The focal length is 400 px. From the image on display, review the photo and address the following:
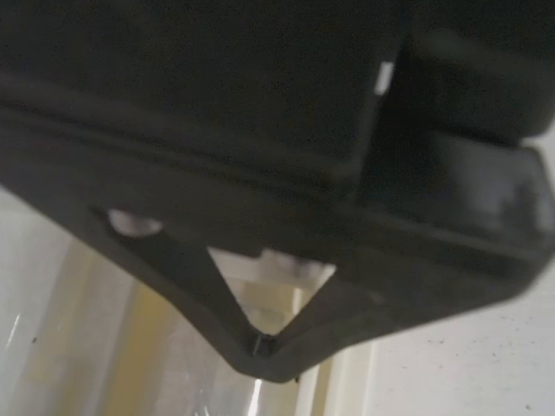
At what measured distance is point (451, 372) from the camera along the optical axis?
152mm

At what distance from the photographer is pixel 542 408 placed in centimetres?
14.1

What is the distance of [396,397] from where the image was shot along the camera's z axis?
152 millimetres

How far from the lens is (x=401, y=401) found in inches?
5.94

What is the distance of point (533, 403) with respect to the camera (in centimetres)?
14.2

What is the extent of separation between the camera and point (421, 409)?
148mm

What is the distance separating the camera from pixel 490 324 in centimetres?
15.6

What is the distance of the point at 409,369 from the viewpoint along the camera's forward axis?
0.510 feet
